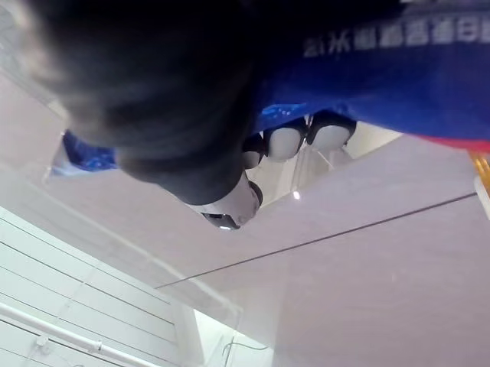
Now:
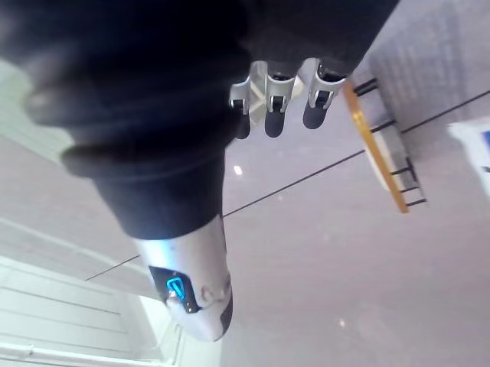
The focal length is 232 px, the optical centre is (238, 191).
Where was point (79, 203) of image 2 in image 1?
[166, 220]
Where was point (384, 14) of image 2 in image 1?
on the gripper
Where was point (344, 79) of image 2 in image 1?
moved
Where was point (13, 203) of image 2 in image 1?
[114, 214]
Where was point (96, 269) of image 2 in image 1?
[165, 280]
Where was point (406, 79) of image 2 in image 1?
out of view
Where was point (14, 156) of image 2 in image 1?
[125, 177]
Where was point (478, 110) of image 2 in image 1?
out of view
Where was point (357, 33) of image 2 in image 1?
on the gripper
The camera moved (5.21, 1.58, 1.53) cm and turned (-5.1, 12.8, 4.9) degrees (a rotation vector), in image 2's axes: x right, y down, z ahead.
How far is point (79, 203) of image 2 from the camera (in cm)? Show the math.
Match in image 1: (166, 220)
Lens distortion: small
Without the rotation = (166, 220) rotated by (5.1, -12.8, -4.9) degrees = (107, 210)
Disparity in x = 107 − 79 = 28 px
Pixels from centre = 107 − 238 = -131 px
Depth = (focal length × move right − pixels from centre × move ahead) / disparity = (232 × 5.21 − (-131) × 1.53) / 28 = (1208.72 − (-200.43)) / 28 = 1409.15 / 28 = 50.3 cm
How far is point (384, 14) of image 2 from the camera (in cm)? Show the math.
Match in image 1: it moves with the camera, so can't triangulate
Depth by eye ≈ 6.5 cm
